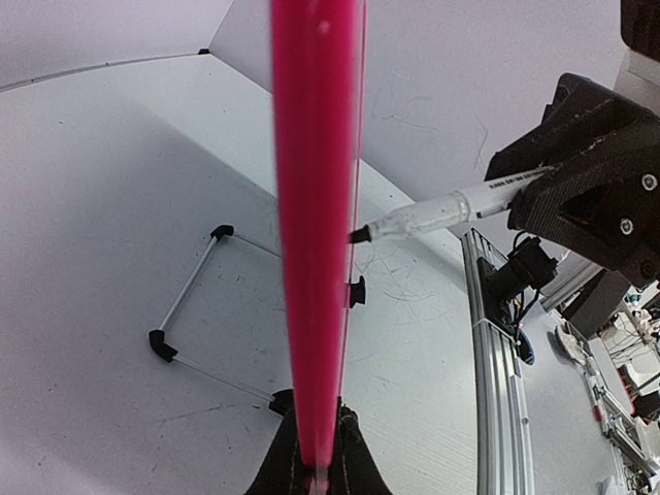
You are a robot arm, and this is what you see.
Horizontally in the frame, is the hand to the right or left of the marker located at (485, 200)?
left
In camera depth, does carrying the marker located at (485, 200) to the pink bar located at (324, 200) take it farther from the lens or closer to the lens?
closer
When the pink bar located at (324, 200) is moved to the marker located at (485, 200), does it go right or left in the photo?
right
